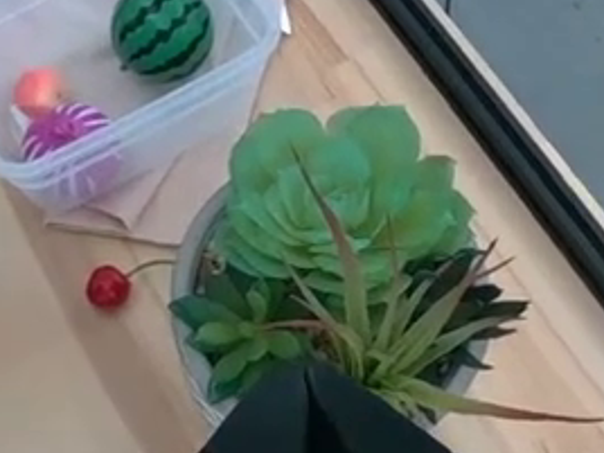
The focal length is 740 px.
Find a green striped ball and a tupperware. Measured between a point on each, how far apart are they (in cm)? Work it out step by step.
Green striped ball: at (161, 25), depth: about 41.3 cm
Tupperware: at (100, 43), depth: about 47.0 cm
Gap in the image plane: about 4.6 cm
Depth gap = 47.0 - 41.3 = 5.7 cm
Distance = sqrt(gap in the image plane^2 + depth gap^2) = sqrt(4.6^2 + 5.7^2) = 7.3 cm
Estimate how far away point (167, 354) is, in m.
0.408
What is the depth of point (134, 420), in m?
0.395
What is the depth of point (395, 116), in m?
0.292
